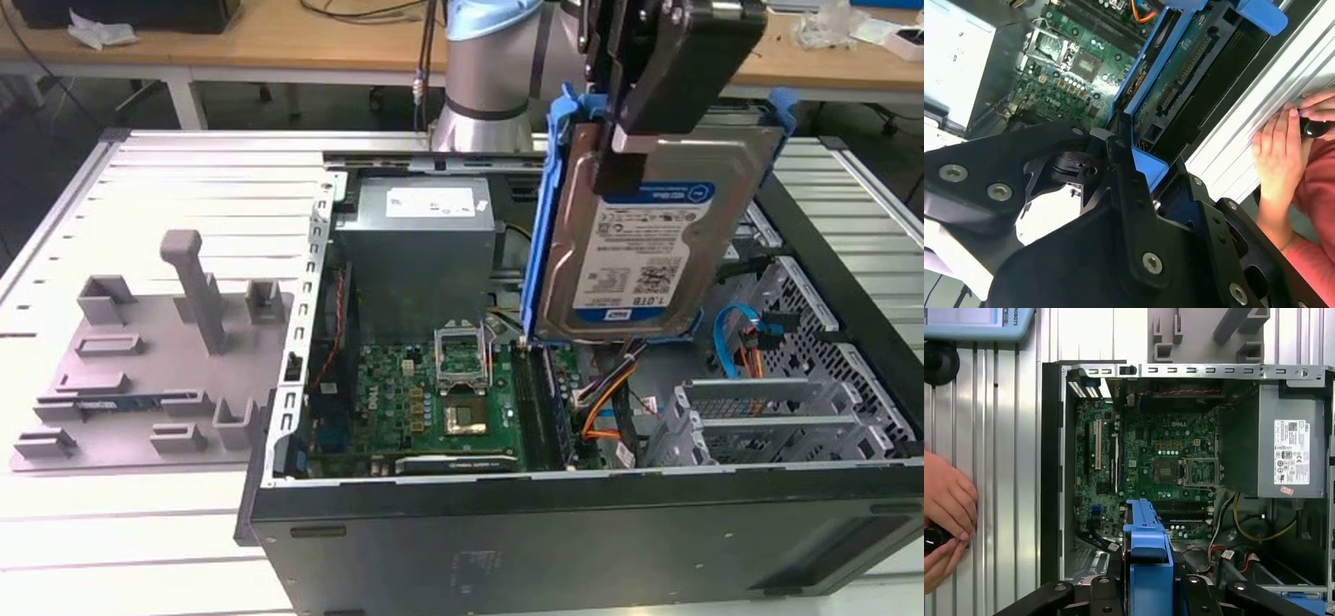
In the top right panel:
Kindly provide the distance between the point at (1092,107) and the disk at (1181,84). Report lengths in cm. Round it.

approx 35 cm

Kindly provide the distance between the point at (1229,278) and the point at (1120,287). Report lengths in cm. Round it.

approx 3 cm

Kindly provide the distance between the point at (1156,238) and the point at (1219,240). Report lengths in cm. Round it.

approx 3 cm

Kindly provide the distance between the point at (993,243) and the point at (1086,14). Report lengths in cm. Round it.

approx 38 cm

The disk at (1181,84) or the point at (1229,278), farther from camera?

It would be the disk at (1181,84).

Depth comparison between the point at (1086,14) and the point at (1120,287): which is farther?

The point at (1086,14).

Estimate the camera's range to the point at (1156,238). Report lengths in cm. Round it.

It's about 7 cm away.

